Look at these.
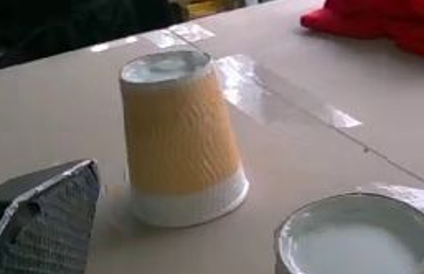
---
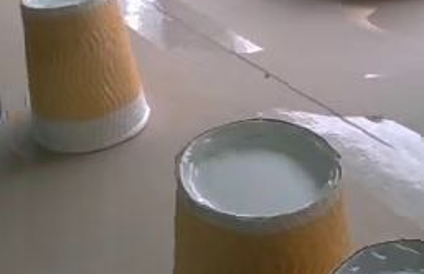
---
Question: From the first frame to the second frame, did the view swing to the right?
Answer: yes

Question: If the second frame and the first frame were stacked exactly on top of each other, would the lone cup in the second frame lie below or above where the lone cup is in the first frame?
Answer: above

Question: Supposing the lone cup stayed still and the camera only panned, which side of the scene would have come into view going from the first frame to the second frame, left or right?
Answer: right

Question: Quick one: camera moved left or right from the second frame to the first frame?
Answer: left

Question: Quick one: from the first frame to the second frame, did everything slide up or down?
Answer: up

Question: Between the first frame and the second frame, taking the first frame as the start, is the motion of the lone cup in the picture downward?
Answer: no

